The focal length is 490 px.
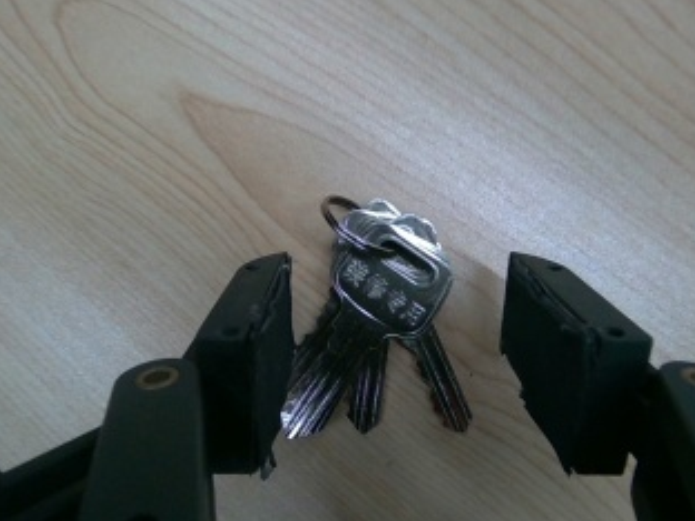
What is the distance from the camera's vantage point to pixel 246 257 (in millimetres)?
120

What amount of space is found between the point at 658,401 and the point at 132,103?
0.422 feet

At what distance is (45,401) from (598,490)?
137 mm

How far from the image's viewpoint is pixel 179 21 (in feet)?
0.409

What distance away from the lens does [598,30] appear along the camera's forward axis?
11.7cm

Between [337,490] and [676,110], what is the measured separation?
0.123m

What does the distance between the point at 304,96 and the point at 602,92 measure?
73mm

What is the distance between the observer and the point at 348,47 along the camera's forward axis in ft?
0.397

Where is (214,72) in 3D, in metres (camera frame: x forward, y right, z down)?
(0.123, -0.034, -0.048)

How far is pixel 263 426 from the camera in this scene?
76mm

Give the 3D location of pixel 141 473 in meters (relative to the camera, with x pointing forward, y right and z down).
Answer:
(0.052, -0.022, 0.023)

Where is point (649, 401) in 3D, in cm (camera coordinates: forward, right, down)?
(6.6, 4.2, 2.0)

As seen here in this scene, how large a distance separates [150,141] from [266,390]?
0.079 meters

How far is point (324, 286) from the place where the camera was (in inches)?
4.67

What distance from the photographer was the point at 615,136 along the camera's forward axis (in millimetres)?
115

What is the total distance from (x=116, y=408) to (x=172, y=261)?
0.210ft

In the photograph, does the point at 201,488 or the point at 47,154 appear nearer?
the point at 201,488

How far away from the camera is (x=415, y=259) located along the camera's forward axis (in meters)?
0.114

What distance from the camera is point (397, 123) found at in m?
0.119

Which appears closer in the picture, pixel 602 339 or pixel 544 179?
pixel 602 339
